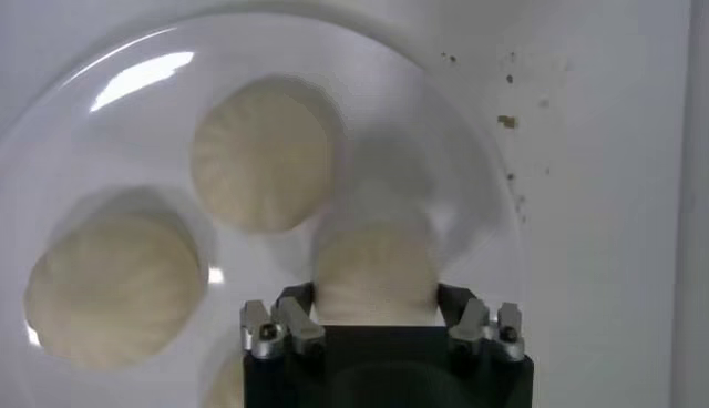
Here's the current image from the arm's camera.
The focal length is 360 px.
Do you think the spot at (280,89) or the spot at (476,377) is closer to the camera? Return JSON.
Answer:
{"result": "spot at (476,377)"}
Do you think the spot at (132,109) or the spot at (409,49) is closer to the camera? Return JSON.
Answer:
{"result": "spot at (132,109)"}
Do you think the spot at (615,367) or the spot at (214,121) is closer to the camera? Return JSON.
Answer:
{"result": "spot at (214,121)"}
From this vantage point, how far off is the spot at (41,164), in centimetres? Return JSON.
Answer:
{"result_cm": 19.2}
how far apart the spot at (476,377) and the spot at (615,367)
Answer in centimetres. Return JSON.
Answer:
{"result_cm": 21.0}
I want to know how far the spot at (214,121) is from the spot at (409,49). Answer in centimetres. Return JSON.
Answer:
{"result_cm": 13.1}
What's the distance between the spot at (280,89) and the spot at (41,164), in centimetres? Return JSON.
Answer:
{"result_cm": 13.4}
